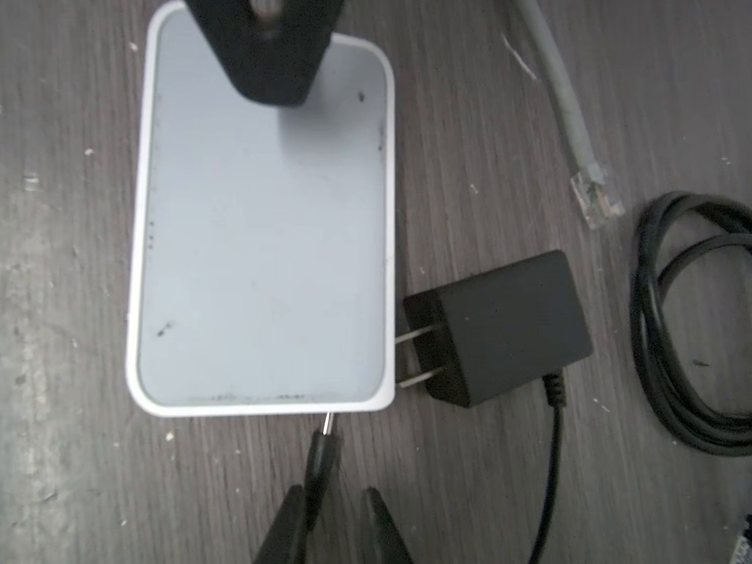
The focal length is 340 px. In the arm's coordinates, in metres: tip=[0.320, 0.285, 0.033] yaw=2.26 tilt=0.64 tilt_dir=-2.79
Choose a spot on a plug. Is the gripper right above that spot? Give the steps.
Plug: pixel (322, 450)
Where the gripper would land: (317, 481)
Error right in the image ≈ 0.001 m
Error up in the image ≈ 0.009 m
Image right, in the arm's axes = (cos(yaw), sin(yaw)) = (cos(2.26), sin(2.26)) = (-0.636, 0.772)
Image up, in the arm's axes = (-sin(yaw), cos(yaw)) = (-0.772, -0.636)
Move = error right * image right + error up * image up = 0.001 * (-0.636, 0.772) + 0.009 * (-0.772, -0.636) = (-0.008, -0.005) m
Target = tip + move = (0.320, 0.285) + (-0.008, -0.005) = (0.312, 0.280) m
Distance to move = sqrt((-0.008)^2 + (-0.005)^2) = 0.009 m
Lined up (within 0.02 m)? 0.009 < 0.02, so yes
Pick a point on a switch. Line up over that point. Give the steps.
Switch: pixel (264, 237)
Where the gripper would land: (317, 481)
Error right in the image ≈ -0.020 m
Error up in the image ≈ 0.068 m
Image right, in the arm's axes = (cos(yaw), sin(yaw)) = (cos(2.26), sin(2.26)) = (-0.636, 0.772)
Image up, in the arm's axes = (-sin(yaw), cos(yaw)) = (-0.772, -0.636)
Move = error right * image right + error up * image up = -0.020 * (-0.636, 0.772) + 0.068 * (-0.772, -0.636) = (-0.040, -0.059) m
Target = tip + move = (0.320, 0.285) + (-0.040, -0.059) = (0.280, 0.226) m
Distance to move = sqrt((-0.040)^2 + (-0.059)^2) = 0.071 m
Lined up to begin with (within 0.02 m)? 0.071 >= 0.02, so no
